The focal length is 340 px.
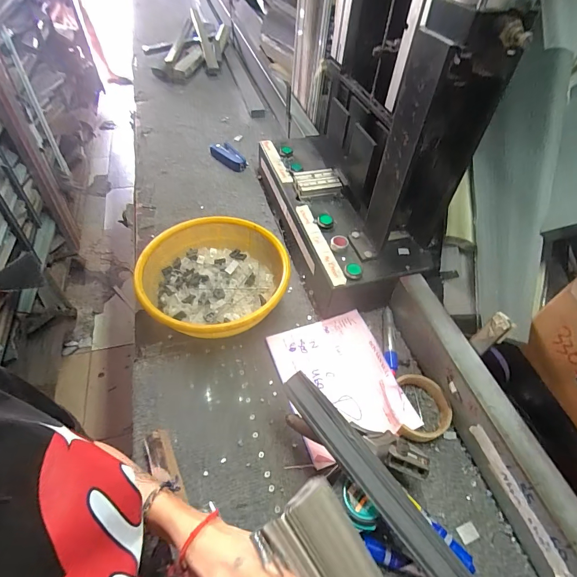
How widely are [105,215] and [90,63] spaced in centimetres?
90.1

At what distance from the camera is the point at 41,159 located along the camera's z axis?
1306 mm

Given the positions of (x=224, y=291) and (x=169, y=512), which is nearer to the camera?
(x=169, y=512)

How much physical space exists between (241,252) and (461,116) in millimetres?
387

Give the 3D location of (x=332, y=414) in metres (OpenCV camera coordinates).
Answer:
(0.051, 0.146, 0.397)

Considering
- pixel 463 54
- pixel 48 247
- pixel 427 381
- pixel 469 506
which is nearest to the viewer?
pixel 463 54

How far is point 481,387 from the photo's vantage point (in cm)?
42.9

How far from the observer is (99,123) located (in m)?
2.122

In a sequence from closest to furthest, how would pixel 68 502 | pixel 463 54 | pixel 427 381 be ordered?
pixel 68 502
pixel 463 54
pixel 427 381

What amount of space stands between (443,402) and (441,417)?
0.86 inches

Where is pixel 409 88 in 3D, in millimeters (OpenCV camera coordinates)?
(141, -232, 397)

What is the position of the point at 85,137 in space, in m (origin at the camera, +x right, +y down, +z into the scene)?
(-1.195, -0.887, 2.015)

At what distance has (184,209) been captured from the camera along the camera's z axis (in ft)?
2.359

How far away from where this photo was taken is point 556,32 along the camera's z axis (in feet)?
2.136

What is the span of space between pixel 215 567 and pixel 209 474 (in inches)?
6.76

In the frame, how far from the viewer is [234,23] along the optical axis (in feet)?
3.907

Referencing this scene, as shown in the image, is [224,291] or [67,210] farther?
[67,210]

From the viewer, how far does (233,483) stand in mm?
411

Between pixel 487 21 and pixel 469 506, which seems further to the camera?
pixel 469 506

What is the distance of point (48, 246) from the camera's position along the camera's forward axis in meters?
1.401

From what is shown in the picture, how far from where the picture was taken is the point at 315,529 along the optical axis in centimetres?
23.9

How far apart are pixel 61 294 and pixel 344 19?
1.367 m

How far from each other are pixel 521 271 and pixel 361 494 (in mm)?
386
